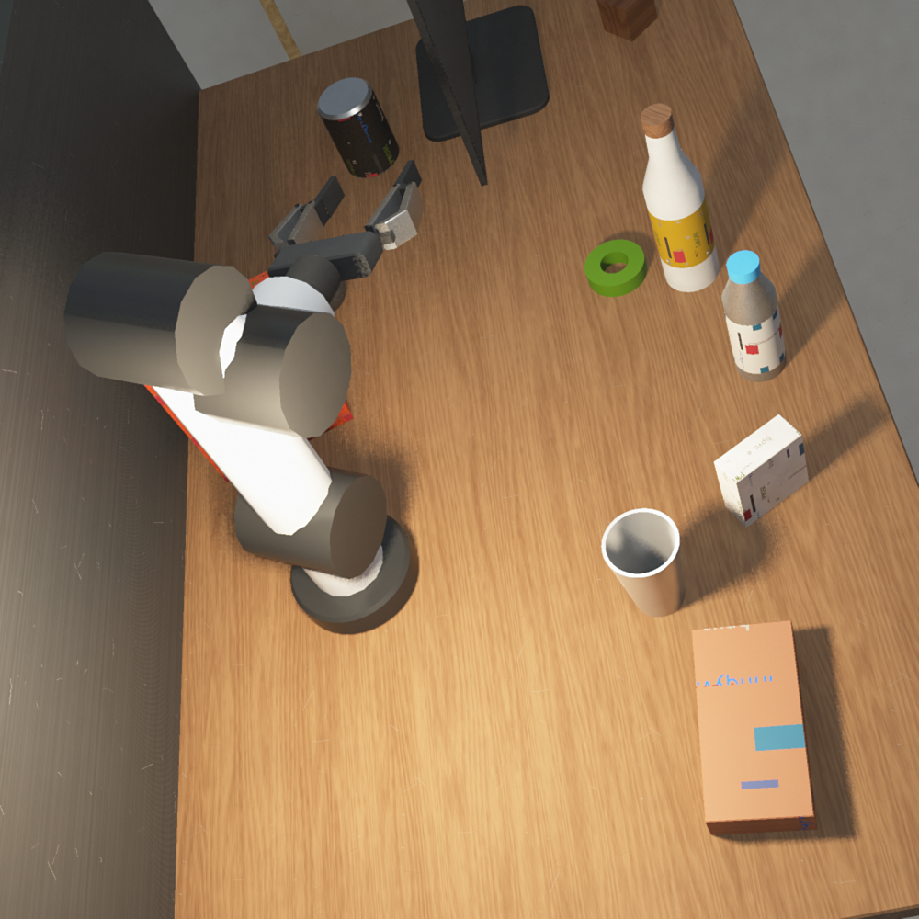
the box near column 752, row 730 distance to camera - 1.06 metres
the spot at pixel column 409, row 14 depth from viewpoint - 3.26 metres
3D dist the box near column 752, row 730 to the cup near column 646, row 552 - 0.20 metres
